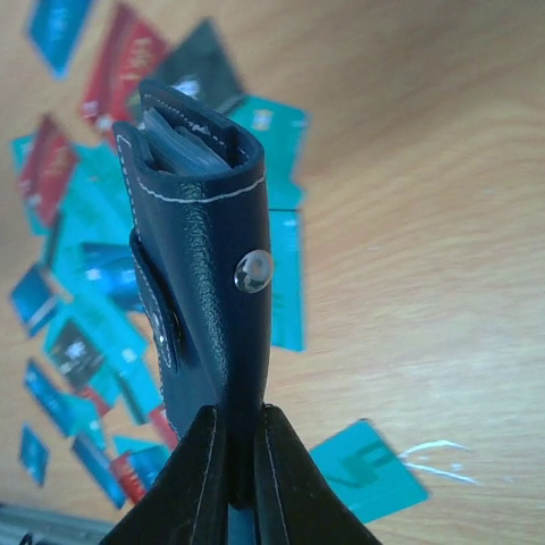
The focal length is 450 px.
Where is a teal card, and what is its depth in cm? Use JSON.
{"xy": [360, 466], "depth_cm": 26.4}
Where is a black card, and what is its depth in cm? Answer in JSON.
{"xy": [199, 68], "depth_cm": 25.5}
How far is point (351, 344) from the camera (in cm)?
24.6
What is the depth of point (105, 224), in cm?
34.2
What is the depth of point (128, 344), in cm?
36.6
